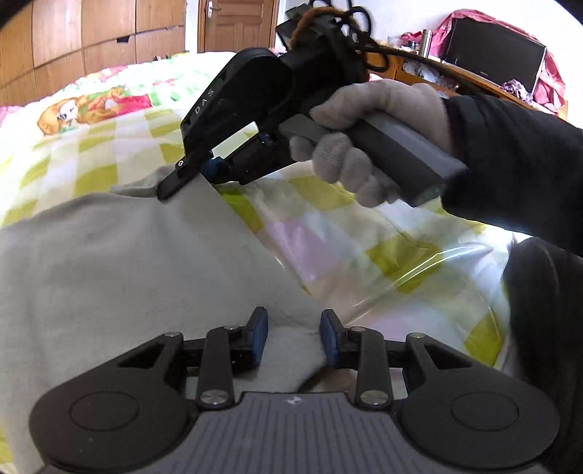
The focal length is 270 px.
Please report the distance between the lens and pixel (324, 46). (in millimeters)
about 133 millimetres

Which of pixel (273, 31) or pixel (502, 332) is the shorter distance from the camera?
pixel (502, 332)

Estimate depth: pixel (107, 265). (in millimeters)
about 150 millimetres

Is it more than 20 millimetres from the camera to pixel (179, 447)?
yep

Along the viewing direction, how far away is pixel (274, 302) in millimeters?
about 149 millimetres

